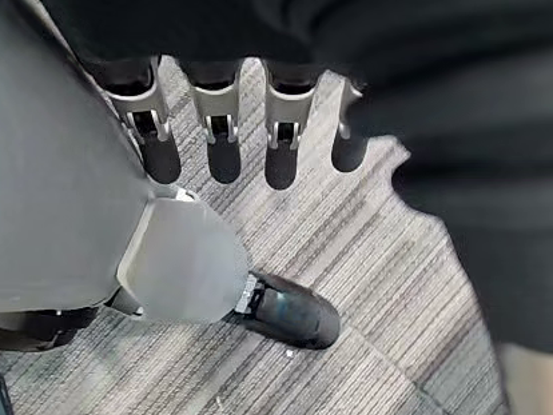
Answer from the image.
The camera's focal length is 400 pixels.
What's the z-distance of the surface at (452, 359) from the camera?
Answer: 46.8 cm
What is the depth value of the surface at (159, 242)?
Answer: 19.4 cm
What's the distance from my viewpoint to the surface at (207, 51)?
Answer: 8.6 cm
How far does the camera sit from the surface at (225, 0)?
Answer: 7.1 cm
